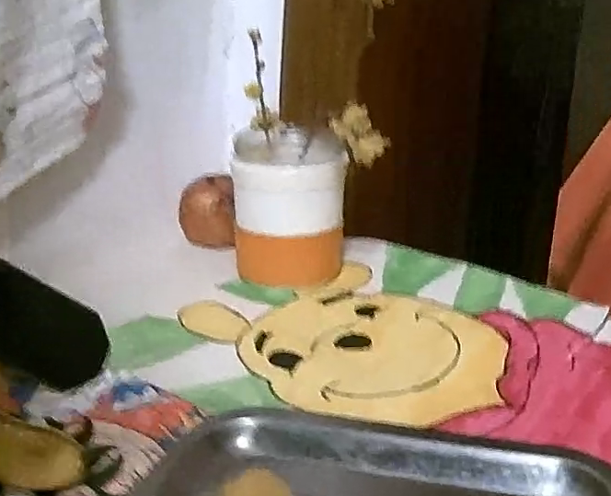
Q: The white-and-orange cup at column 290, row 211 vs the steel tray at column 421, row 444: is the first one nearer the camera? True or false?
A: false
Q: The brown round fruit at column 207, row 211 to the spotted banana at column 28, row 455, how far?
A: roughly 29.9 cm
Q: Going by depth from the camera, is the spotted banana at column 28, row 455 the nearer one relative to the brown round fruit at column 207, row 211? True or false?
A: true
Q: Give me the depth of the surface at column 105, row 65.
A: roughly 51.0 cm
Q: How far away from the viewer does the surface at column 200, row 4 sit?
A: roughly 56.4 cm
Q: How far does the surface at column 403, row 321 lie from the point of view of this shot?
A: roughly 42.9 cm
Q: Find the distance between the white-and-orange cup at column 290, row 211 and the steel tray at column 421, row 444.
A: roughly 21.7 cm
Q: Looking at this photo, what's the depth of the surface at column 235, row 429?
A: roughly 30.8 cm
